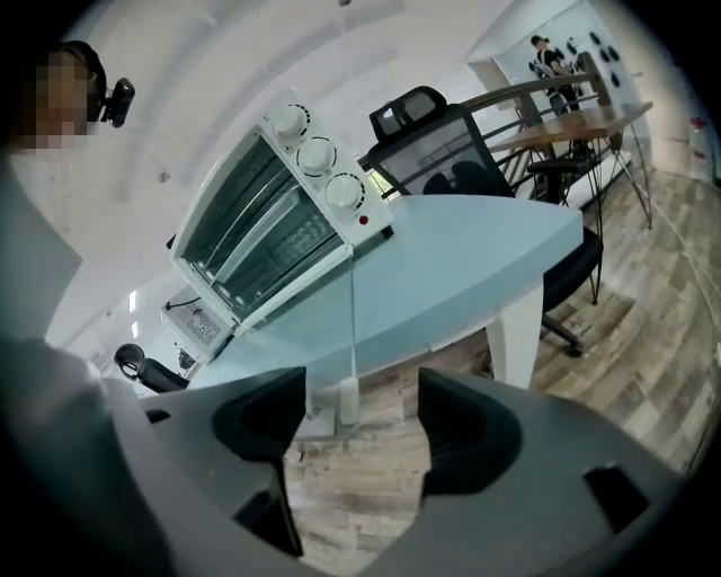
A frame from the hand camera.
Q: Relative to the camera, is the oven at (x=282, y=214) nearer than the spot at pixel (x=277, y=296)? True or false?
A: True.
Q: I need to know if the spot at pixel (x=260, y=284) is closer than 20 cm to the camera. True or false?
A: False.
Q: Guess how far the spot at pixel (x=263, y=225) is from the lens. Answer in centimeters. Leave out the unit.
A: 24.4
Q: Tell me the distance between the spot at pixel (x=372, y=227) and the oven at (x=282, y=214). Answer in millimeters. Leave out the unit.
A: 148
